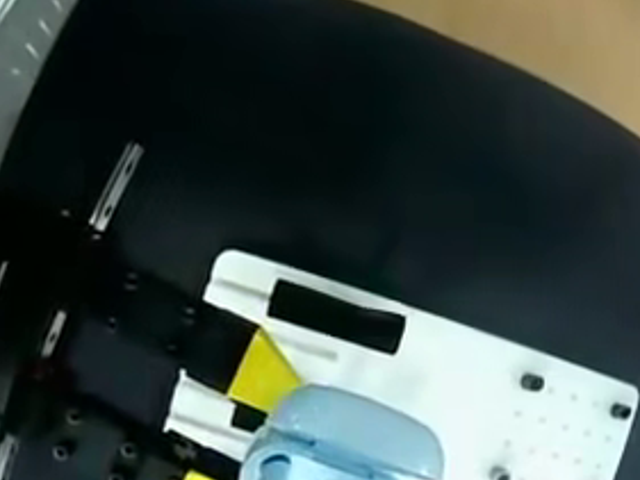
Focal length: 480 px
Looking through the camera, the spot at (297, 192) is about 0.280 metres away.
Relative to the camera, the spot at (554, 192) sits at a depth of 0.296 metres.
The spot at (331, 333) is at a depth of 0.243 metres.
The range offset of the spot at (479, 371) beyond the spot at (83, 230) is 0.134 metres.
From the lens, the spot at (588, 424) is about 0.266 metres away.
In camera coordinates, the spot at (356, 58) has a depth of 0.300 metres.
